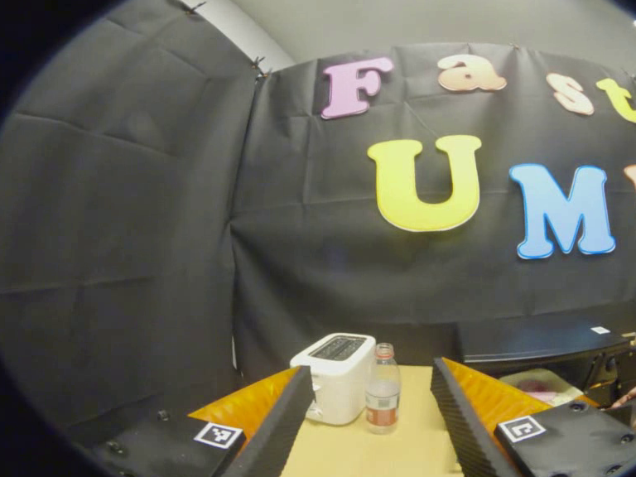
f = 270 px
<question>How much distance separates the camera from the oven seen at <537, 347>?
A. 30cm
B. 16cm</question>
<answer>A</answer>
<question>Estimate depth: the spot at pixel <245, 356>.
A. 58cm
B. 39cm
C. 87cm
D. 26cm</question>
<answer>C</answer>
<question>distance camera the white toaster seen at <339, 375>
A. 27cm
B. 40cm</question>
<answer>B</answer>
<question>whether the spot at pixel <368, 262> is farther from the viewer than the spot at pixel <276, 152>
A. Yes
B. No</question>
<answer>B</answer>
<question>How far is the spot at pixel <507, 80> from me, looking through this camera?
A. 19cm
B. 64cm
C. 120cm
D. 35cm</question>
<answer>B</answer>
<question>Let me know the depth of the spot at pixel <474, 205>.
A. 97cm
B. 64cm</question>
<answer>B</answer>
